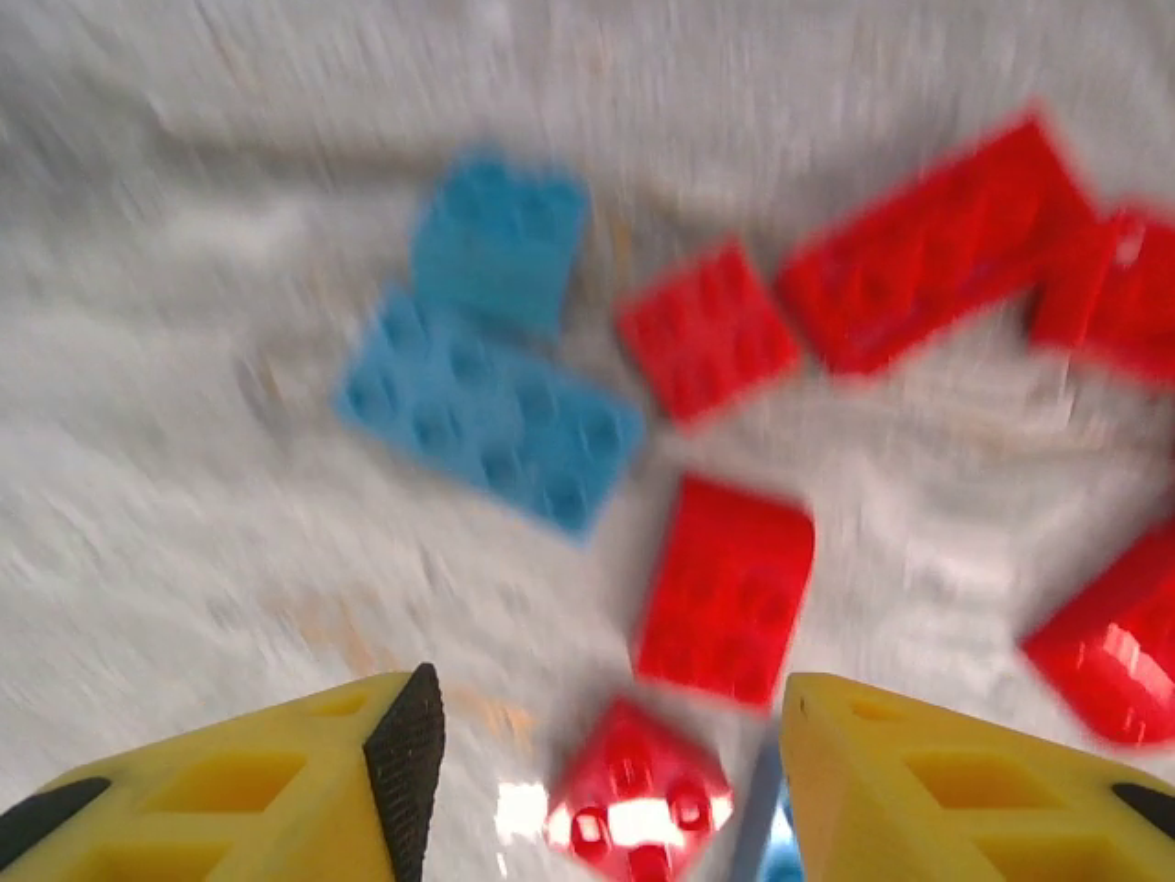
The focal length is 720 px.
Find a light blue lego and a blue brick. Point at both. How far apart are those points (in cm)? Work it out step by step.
Light blue lego: pixel (463, 403), depth ≈ 15.6 cm
Blue brick: pixel (764, 849), depth ≈ 16.6 cm
Difference in the image plane ≈ 12.3 cm
Depth difference = 16.6 - 15.6 = 1.0 cm
Distance = sqrt(difference in the image plane^2 + depth difference^2) = sqrt(12.3^2 + 1.0^2) = 12.3 cm
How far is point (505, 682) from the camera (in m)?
0.18
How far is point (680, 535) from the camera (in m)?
0.16
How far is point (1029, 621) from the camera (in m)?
0.18
